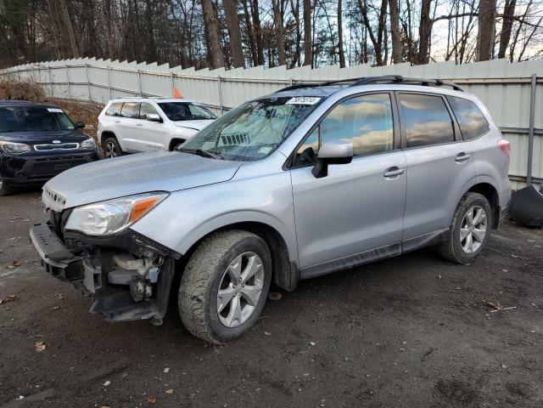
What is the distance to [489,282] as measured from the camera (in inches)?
178

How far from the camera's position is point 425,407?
2.68 meters

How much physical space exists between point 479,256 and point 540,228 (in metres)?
1.83

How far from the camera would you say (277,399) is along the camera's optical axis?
109 inches

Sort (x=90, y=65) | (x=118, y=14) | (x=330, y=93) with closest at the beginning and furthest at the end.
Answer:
(x=330, y=93) < (x=90, y=65) < (x=118, y=14)

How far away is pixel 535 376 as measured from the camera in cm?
297

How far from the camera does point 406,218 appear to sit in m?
4.25

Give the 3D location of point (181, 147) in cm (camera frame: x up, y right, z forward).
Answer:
(53, -86, 442)

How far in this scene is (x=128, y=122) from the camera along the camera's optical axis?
11.1 m

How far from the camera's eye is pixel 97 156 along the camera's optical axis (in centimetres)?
873

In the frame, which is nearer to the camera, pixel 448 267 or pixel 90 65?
pixel 448 267

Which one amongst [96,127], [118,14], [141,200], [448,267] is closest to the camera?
[141,200]

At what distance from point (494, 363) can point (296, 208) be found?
1705 millimetres

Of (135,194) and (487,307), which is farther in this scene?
(487,307)

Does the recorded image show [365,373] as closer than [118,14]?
Yes

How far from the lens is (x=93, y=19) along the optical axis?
3647cm

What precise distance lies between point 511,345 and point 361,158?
5.88 feet

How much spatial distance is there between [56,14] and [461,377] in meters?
38.7

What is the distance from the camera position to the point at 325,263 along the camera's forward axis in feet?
12.4

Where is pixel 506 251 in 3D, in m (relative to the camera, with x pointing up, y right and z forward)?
(-0.55, 2.76, 5.48)

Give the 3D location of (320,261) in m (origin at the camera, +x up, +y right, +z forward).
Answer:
(-0.46, 0.39, 3.73)

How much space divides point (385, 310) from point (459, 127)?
82.1 inches

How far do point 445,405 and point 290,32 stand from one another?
104ft
